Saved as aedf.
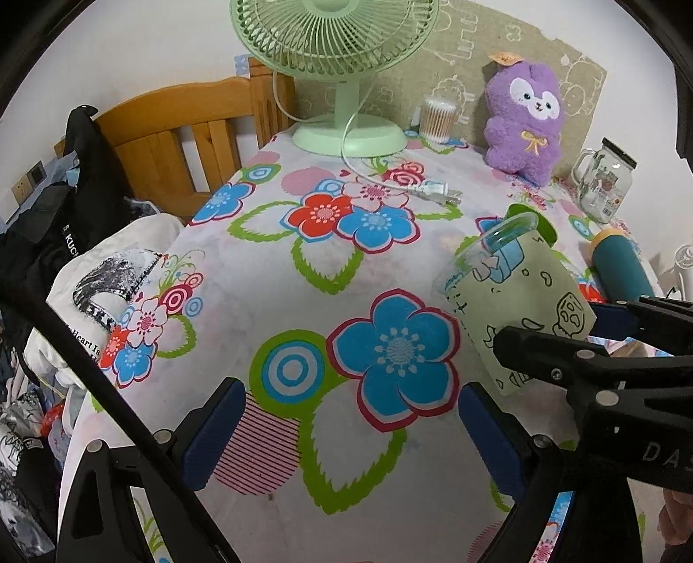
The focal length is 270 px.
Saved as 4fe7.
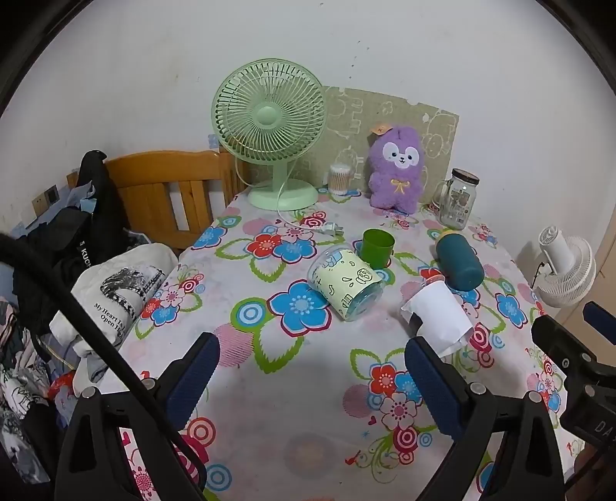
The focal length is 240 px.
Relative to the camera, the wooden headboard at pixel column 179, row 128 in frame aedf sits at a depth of 0.476 metres.
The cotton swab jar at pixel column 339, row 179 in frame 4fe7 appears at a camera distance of 0.577 metres.
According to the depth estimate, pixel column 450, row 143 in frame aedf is 0.410 metres from the camera.
